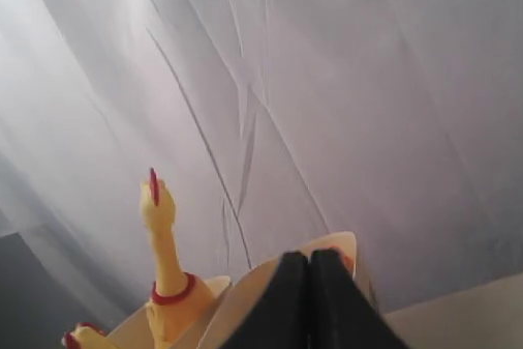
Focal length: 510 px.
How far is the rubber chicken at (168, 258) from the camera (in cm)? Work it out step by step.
Actual span ~ 19.4 cm
Endpoints: (149, 177), (185, 330)
Span in pixels = sqrt((185 - 149)**2 + (330 - 177)**2) = 157 px
Depth = focal length * actual span / span in pixels = 510 * 19.4 / 157 = 63.0 cm
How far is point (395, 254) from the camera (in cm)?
86.9
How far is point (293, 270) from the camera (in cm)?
10.3
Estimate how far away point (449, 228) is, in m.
0.831
